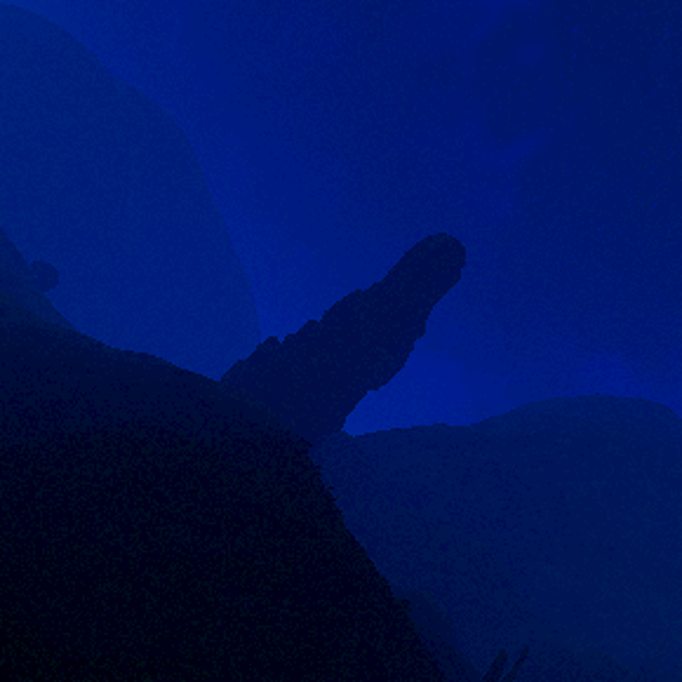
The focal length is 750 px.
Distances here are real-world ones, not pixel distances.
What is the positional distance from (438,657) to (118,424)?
24.5 meters

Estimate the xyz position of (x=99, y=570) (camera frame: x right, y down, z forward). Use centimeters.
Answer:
(-926, 861, 3040)

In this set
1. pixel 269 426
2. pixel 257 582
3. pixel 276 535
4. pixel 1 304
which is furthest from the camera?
pixel 1 304

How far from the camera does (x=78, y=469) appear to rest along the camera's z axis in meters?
35.5

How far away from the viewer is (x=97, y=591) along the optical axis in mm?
29415

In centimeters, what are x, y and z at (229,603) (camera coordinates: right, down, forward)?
(-421, 976, 2997)

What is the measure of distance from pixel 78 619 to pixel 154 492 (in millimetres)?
7475

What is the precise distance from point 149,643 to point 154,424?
62.4ft

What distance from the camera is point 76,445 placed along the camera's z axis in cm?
3812

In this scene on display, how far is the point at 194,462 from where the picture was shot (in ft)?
126

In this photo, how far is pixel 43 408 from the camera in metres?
45.6

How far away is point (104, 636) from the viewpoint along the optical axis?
90.7 feet

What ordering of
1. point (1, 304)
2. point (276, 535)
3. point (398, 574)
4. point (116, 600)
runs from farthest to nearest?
point (398, 574), point (1, 304), point (276, 535), point (116, 600)

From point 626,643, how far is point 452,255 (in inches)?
1714

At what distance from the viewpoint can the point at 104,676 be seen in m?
26.3

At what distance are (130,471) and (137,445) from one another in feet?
9.07

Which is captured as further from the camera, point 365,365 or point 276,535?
point 365,365

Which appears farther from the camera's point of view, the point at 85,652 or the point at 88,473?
the point at 88,473

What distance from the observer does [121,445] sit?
127 ft

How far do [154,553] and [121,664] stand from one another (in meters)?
5.20

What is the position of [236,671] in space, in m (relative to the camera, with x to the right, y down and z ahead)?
(-3.65, 11.46, 28.03)

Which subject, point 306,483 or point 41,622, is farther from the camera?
point 306,483

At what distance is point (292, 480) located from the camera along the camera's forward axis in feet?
132
